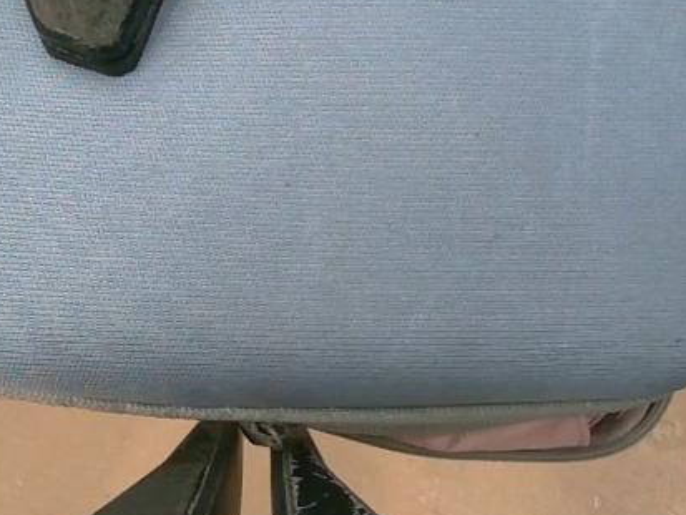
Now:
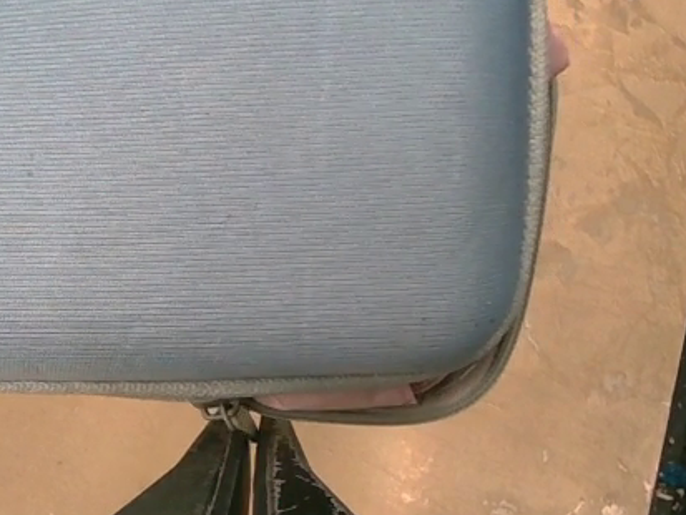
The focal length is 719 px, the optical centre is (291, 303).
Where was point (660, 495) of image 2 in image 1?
out of view
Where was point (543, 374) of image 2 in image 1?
hidden
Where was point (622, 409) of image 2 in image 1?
[672, 459]
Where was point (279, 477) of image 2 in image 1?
on the gripper
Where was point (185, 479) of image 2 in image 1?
on the gripper
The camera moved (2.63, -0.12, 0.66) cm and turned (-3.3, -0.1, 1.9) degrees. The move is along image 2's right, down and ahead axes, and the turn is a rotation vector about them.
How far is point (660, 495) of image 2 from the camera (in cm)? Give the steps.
Match in image 1: out of view, so can't triangulate
Depth by eye ≈ 28.3 cm
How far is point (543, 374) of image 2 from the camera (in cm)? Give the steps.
Match in image 1: hidden, so can't triangulate
Depth by eye ≈ 31.6 cm
